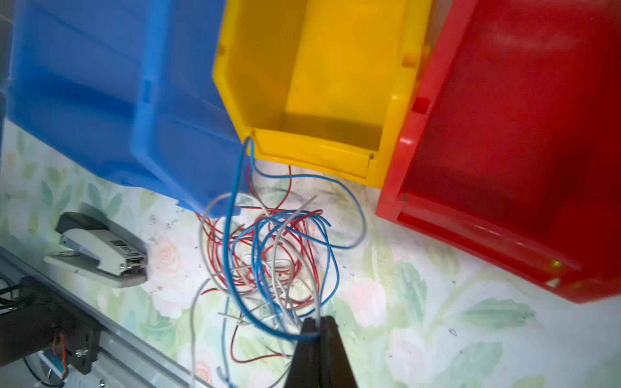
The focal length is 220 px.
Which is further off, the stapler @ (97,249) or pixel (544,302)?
The stapler @ (97,249) is the more distant one.
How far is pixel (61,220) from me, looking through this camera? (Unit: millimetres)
282 millimetres from the camera.
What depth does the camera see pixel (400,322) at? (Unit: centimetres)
Estimated at 17.6 centimetres.
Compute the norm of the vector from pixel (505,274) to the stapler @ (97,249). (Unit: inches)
Roughly 16.2 inches.
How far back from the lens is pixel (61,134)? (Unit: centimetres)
It's 18.0 centimetres away.
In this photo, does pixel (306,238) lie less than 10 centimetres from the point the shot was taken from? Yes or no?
No
